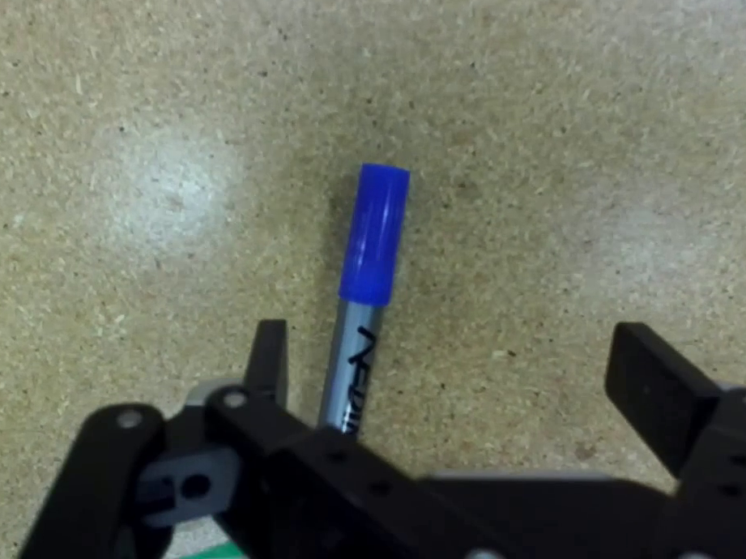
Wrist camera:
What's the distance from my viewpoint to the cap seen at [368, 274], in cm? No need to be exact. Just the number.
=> 20
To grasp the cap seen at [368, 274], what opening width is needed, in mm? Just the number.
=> 17
